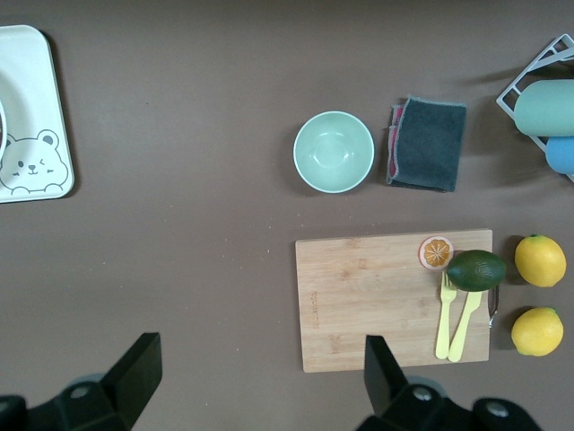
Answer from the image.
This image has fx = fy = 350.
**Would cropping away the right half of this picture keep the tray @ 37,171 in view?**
yes

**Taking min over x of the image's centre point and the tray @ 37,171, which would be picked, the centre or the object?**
the object

